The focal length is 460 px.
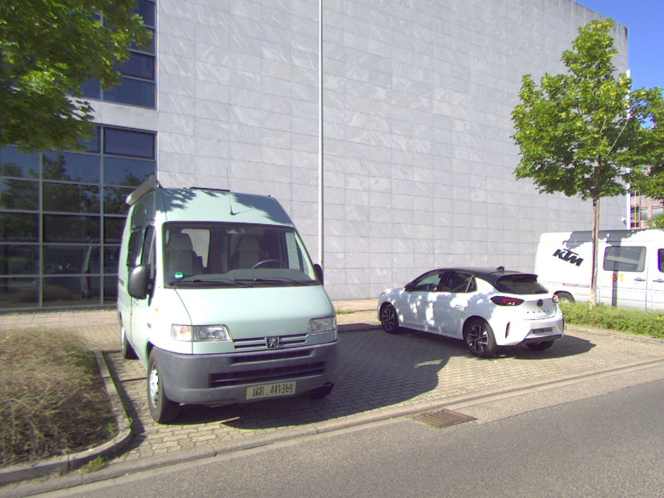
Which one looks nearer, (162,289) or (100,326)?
(162,289)

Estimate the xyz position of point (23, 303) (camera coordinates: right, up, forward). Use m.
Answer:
(-8.46, -1.44, 12.46)

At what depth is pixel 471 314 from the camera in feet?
26.2

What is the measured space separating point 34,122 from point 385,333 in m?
6.95

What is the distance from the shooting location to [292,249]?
5650 mm

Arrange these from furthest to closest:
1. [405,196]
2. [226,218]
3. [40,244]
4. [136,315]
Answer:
[405,196], [40,244], [226,218], [136,315]

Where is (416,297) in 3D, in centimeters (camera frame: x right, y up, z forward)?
(166, -92, 897)

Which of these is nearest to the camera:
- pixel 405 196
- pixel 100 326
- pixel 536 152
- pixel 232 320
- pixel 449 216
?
pixel 232 320

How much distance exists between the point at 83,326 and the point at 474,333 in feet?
26.3

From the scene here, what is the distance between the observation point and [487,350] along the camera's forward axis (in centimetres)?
764

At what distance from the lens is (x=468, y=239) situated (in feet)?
69.8

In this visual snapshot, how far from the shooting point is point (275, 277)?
490 cm

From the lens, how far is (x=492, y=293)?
7.63 meters

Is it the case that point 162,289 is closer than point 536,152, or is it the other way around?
point 162,289

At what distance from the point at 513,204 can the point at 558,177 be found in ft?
38.1

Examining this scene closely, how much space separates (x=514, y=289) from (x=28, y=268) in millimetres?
12434

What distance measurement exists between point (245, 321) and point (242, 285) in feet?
1.53

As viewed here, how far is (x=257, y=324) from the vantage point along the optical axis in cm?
429

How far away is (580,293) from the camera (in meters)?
12.9

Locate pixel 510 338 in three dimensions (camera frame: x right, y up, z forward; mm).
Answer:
(2863, -1373, 7283)

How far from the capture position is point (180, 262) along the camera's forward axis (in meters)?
5.87

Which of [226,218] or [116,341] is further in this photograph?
[116,341]

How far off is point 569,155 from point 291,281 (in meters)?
8.88
